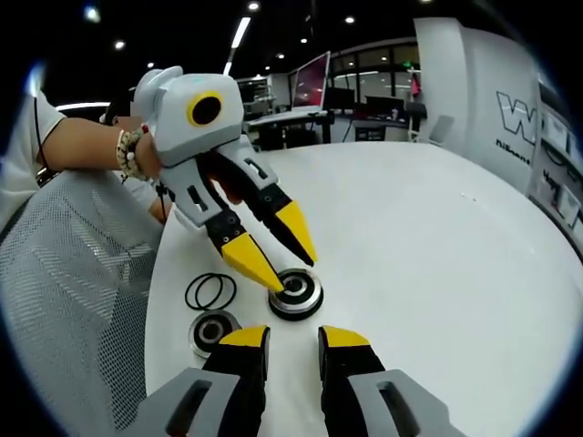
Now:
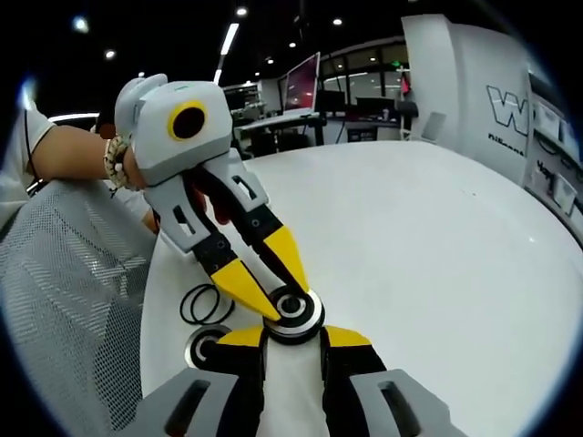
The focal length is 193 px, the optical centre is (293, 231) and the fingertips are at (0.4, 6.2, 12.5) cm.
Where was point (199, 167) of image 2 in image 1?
[213, 151]
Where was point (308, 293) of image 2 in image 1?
[310, 274]
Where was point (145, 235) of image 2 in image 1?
[151, 224]
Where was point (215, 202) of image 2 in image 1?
[226, 185]
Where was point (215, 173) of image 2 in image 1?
[228, 156]
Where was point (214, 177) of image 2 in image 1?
[227, 160]
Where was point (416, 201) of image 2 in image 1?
[418, 203]
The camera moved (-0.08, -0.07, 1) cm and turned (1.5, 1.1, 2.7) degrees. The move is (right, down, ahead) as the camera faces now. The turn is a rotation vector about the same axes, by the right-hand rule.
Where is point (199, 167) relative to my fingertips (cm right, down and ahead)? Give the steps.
In image 1: (213, 151)
Lens distortion: too large to triangulate
Depth ≈ 13.2 cm
Right of the camera ≈ -7.3 cm
Down from the camera ≈ -5.0 cm
From the fingertips = (right, down, depth) − fingertips = (-7.3, -5.0, 13.2) − (0.4, 6.2, 12.5) = (-7.7, -11.2, 0.7) cm
Is that point where the fingertips would close? no
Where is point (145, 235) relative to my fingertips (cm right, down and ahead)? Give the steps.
In image 1: (151, 224)
Lens distortion: too large to triangulate
Depth ≈ 23.8 cm
Right of the camera ≈ -23.4 cm
Down from the camera ≈ 0.7 cm
From the fingertips = (right, down, depth) − fingertips = (-23.4, 0.7, 23.8) − (0.4, 6.2, 12.5) = (-23.8, -5.5, 11.3) cm
Is that point where the fingertips would close? no
